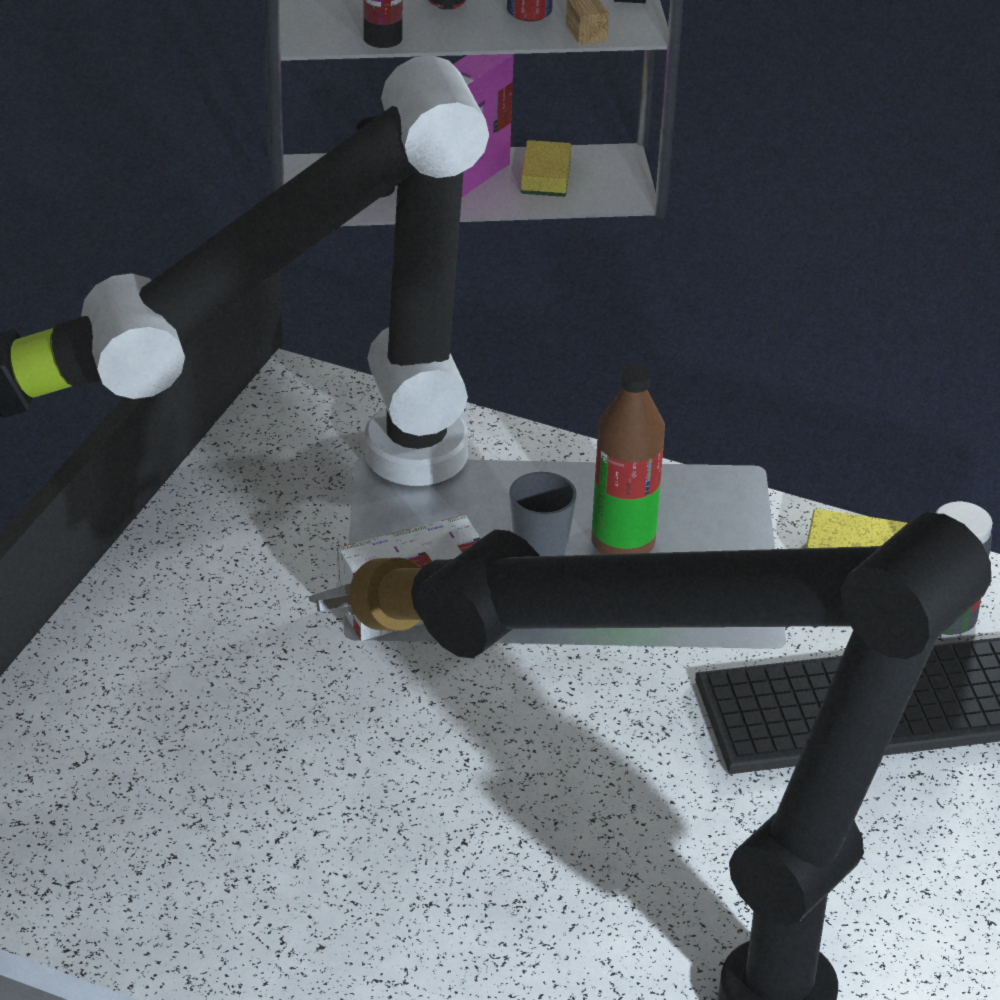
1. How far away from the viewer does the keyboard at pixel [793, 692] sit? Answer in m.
Close to 2.64 m.
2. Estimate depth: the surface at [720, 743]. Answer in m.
The surface at [720, 743] sits about 2.59 m away.
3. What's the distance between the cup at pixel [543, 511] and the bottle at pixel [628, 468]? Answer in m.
It comes to 0.10 m.
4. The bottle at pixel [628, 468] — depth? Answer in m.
The bottle at pixel [628, 468] sits about 2.73 m away.
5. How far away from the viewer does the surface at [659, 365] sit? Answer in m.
I'd estimate 4.12 m.
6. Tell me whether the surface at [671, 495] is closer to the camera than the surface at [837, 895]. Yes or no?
No
